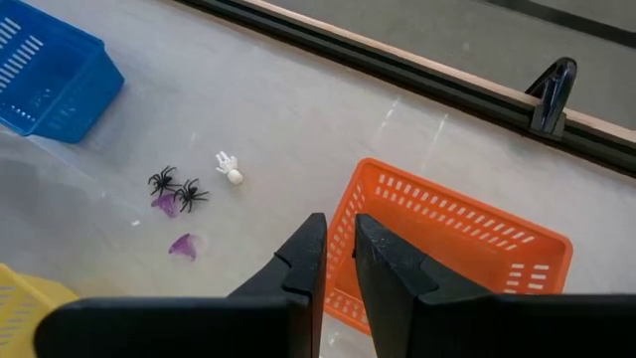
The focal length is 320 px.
[request] Relative move from jaws to the orange basket located at (447, 244)?
A: right 3.9 inches / up 3.6 inches / forward 5.4 inches
B: right 3.9 inches / down 3.6 inches / forward 5.4 inches
C: left 3.9 inches / down 3.6 inches / forward 5.4 inches
D: left 3.9 inches / up 3.6 inches / forward 5.4 inches
[reply] B: right 3.9 inches / down 3.6 inches / forward 5.4 inches
